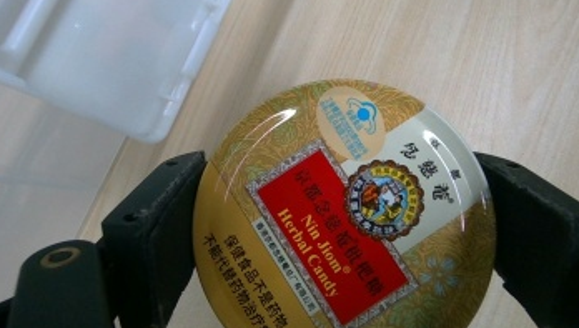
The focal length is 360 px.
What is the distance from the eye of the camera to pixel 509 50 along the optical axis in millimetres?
168

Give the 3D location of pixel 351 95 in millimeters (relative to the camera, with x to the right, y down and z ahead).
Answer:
(14, -15, 80)

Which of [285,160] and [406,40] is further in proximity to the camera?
[406,40]

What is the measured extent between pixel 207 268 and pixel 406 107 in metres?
0.057

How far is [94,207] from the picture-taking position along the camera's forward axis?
0.166 meters

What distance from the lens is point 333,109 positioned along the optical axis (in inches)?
3.14

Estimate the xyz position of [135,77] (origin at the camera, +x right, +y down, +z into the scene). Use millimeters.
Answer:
(-46, -26, 109)

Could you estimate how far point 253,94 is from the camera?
170 mm

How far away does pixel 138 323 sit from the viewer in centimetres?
7.2

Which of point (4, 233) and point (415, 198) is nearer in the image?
point (415, 198)

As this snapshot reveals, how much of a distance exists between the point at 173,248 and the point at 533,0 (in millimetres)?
200

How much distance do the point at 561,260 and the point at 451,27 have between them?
0.138 meters

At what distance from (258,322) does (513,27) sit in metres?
0.179

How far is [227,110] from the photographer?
170 millimetres

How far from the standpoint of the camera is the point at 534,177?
81 mm

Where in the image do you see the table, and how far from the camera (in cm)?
(536, 52), 16.8 cm

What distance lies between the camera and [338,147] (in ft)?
0.258
